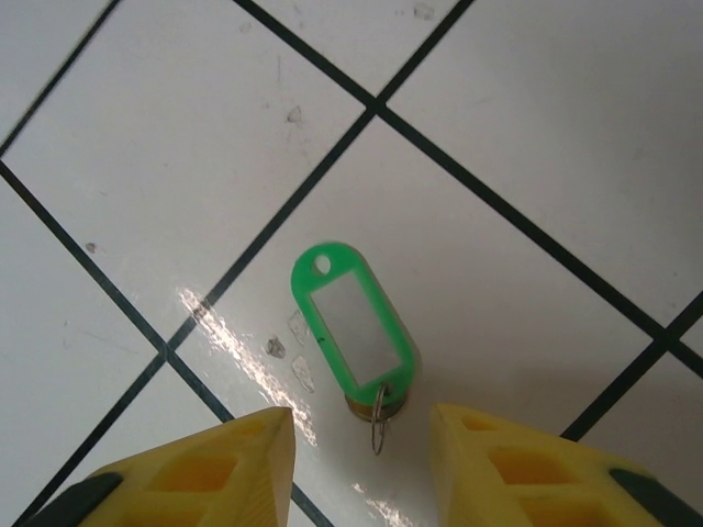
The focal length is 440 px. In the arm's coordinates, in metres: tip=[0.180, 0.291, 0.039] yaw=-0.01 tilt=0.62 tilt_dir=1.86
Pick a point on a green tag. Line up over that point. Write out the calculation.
Green tag: pixel (359, 334)
Where the gripper would land: (381, 403)
Error right in the picture ≈ -0.005 m
Error up in the picture ≈ 0.019 m
Picture right, in the arm's axes = (cos(yaw), sin(yaw)) = (cos(-0.01), sin(-0.01)) = (1.000, -0.010)
Picture up, in the arm's axes = (-sin(yaw), cos(yaw)) = (0.010, 1.000)
Move = error right × picture right + error up × picture up = -0.005 × (1.000, -0.010) + 0.019 × (0.010, 1.000) = (-0.005, 0.019) m
Target = tip + move = (0.180, 0.291) + (-0.005, 0.019) = (0.175, 0.310) m
Distance to move = √((-0.005)² + 0.019²) = 0.01965 m
Lined up before the move (within 0.02 m)? 0.01965 < 0.02, so yes
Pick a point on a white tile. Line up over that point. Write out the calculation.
White tile: pixel (567, 103)
Where the gripper would land: (381, 403)
Error right in the picture ≈ 0.054 m
Error up in the picture ≈ 0.081 m
Picture right, in the arm's axes = (cos(yaw), sin(yaw)) = (cos(-0.01), sin(-0.01)) = (1.000, -0.010)
Picture up, in the arm's axes = (-sin(yaw), cos(yaw)) = (0.010, 1.000)
Move = error right × picture right + error up × picture up = 0.054 × (1.000, -0.010) + 0.081 × (0.010, 1.000) = (0.055, 0.080) m
Target = tip + move = (0.180, 0.291) + (0.055, 0.080) = (0.235, 0.371) m
Distance to move = √(0.055² + 0.080²) = 0.097 m
Lined up before the move (within 0.02 m)? 0.097 ≥ 0.02, so no
